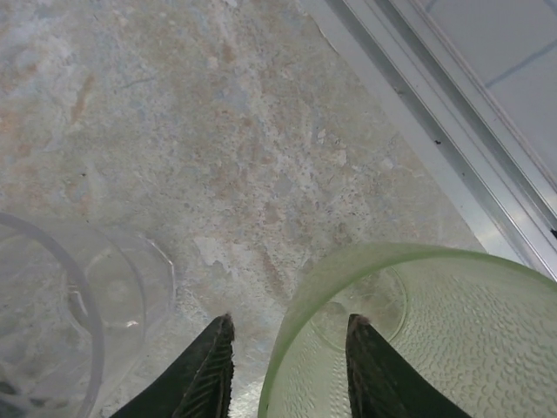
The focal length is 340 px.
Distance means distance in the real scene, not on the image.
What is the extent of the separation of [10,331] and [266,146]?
7.01 inches

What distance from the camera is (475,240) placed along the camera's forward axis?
0.594 feet

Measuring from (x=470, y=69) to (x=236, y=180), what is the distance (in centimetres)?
16.9

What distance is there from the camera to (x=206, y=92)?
18.8 centimetres

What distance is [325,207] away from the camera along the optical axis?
18.4 centimetres

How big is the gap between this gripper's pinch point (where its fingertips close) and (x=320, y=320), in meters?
0.092

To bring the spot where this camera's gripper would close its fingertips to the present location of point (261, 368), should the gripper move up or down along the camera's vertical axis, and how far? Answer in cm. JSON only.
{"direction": "down", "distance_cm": 5.2}

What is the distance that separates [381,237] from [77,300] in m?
0.172

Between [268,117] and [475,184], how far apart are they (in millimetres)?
121

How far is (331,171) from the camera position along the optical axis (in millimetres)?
184

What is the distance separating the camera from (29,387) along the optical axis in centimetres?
19.0

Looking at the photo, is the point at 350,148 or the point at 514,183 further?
the point at 514,183

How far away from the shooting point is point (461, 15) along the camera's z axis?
20.1cm

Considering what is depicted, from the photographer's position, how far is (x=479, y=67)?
21.3 cm

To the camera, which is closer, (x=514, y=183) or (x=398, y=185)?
(x=398, y=185)

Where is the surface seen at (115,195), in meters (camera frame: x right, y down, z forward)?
(-0.093, -0.008, 0.189)

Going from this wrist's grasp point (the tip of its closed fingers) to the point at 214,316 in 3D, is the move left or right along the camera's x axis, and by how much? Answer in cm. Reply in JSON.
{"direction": "left", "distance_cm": 3.9}

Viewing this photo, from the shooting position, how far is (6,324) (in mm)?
191

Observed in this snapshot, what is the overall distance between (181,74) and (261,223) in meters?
0.094

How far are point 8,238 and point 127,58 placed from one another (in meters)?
0.123

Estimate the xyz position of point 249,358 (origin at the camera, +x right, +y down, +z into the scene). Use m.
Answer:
(-0.018, 0.081, 0.184)

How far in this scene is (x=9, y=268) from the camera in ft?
0.628

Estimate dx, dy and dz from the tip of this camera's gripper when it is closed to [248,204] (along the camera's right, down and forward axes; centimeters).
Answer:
(-2.0, -3.8, 9.1)

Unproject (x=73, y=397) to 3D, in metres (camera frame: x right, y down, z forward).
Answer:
(-0.116, 0.105, 0.188)
